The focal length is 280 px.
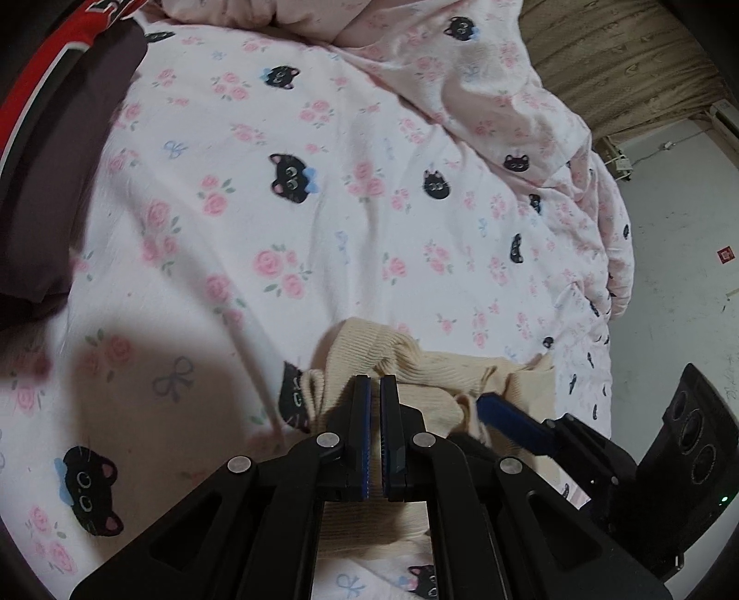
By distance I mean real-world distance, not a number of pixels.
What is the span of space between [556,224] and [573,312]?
140 mm

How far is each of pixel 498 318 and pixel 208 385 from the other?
0.227m

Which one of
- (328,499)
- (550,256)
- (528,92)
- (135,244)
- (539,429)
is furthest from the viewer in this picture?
(550,256)

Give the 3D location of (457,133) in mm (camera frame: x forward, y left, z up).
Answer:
(232, -86, 178)

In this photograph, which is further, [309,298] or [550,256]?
[550,256]

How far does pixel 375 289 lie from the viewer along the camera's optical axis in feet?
0.515

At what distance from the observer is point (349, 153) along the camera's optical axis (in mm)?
175

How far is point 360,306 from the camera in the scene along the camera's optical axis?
149 mm

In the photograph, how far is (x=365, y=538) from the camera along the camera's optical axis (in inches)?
3.29

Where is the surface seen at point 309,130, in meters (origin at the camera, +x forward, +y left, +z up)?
(0.169, 0.044, 0.129)

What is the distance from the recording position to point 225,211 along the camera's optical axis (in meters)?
0.117

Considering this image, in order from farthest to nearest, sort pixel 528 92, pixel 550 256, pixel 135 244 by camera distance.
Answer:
pixel 550 256, pixel 528 92, pixel 135 244

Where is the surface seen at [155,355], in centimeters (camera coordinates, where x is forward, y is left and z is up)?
(8.3, 8.0, -1.6)

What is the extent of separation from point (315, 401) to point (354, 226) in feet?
0.329

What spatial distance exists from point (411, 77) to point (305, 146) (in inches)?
5.05

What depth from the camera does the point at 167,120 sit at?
0.347 feet

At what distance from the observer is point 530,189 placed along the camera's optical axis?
0.297 meters

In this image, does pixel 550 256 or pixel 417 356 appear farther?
pixel 550 256

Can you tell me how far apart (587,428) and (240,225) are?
23.5 cm

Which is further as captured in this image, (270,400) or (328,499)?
(270,400)

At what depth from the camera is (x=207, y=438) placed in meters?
0.086

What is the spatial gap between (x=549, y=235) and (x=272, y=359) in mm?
364

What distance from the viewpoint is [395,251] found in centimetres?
17.4
